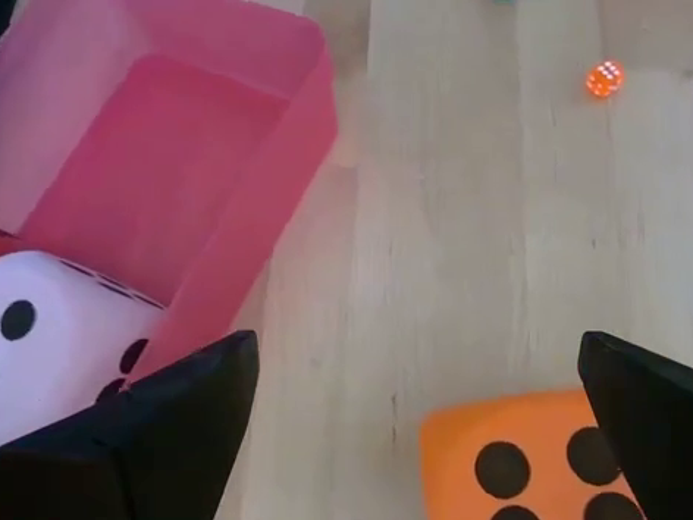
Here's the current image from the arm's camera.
### State the up/down offset of the pink tray seen at (x=128, y=140) from the gripper's pointing line in the gripper's own frame.
[A] 2.8 cm down [B] 2.8 cm up
B

### What's the camera's distance to the pink tray seen at (x=128, y=140)?
[A] 9.0 cm [B] 31.9 cm [C] 13.7 cm [D] 20.9 cm
B

### is the pink tray seen at (x=128, y=140) left of the jaws
[A] No [B] Yes
B

### What is the lateral distance, with direction, from the gripper tips to the orange die seen at (x=605, y=78)?
[A] 12.4 cm left [B] 12.4 cm right
B

### What forward distance along the tool axis separates the fingertips from the orange die seen at (x=605, y=78)?
[A] 35.0 cm [B] 19.5 cm [C] 10.8 cm [D] 6.0 cm
B

